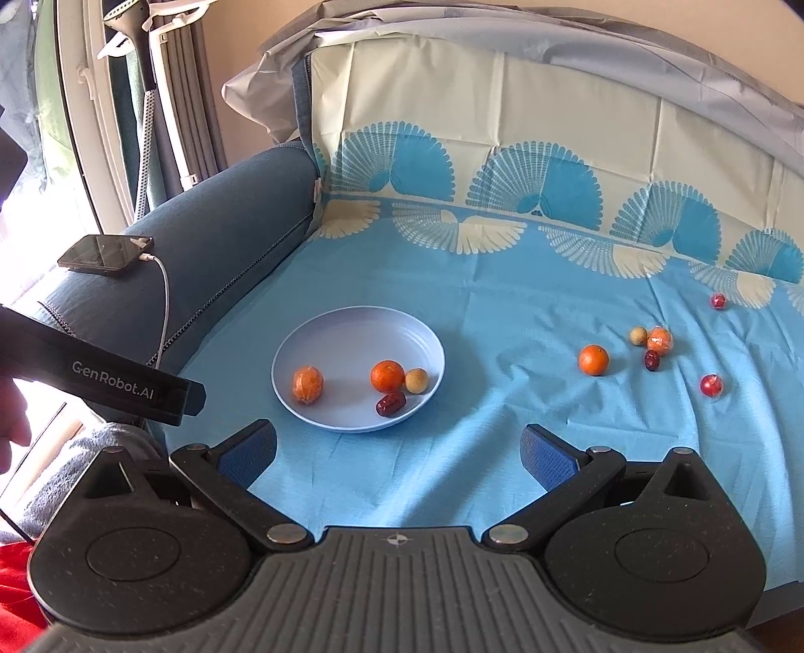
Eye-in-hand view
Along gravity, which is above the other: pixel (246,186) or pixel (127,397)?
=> pixel (127,397)
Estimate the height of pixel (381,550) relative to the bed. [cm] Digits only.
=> 25.9
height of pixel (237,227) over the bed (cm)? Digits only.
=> 10.4
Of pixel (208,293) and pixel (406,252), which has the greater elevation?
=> pixel (208,293)
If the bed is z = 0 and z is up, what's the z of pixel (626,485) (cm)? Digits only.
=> 23.9
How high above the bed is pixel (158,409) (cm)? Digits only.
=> 20.9
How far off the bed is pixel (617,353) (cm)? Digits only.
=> 0.0
